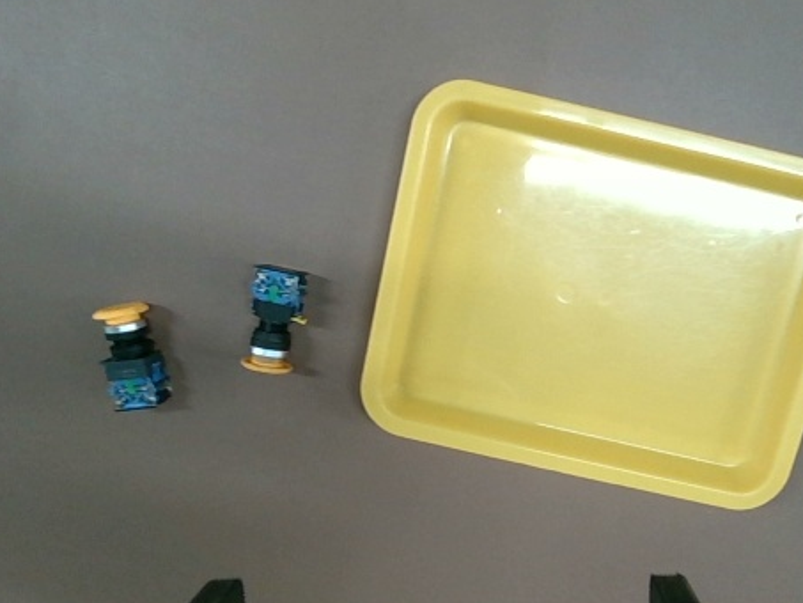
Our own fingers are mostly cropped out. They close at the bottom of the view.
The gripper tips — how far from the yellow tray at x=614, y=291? roughly 38.7 centimeters
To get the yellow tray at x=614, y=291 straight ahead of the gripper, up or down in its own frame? up
